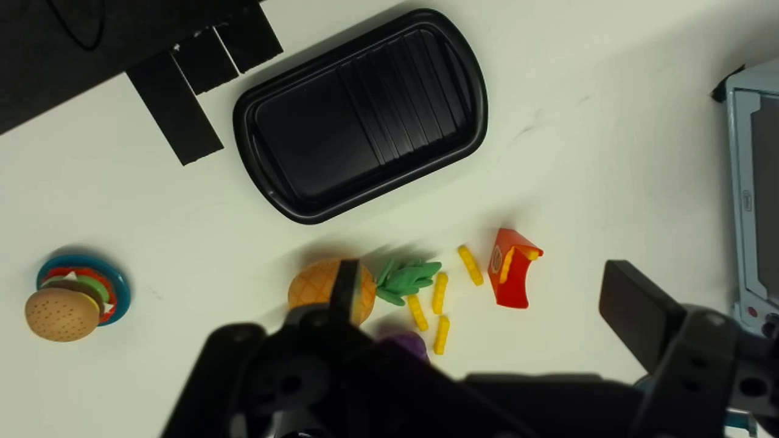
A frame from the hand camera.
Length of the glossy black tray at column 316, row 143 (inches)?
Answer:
approximately 10 in
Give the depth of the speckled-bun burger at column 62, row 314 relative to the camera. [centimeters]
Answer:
approximately 47 cm
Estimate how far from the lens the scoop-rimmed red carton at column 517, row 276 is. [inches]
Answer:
approximately 20 in
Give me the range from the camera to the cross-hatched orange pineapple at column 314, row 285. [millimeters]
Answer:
approximately 479 mm
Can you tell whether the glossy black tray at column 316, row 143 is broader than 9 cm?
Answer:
yes
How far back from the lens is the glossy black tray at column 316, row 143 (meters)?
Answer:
approximately 0.48 m
